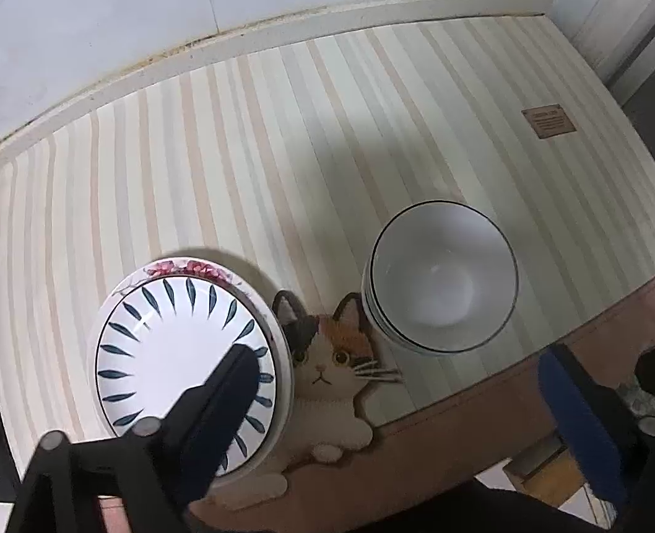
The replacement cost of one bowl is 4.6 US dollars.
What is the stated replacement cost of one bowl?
4.6 US dollars

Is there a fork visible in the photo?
No, there is not.

I want to know how far the bowls near (444,278) is from the camera. [mm] Tell me briefly.
Somewhere near 366 mm.

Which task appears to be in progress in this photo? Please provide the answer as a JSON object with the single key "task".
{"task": "handling or arranging tableware"}

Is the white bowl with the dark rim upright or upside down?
The bowl is upright, with its opening facing upwards.

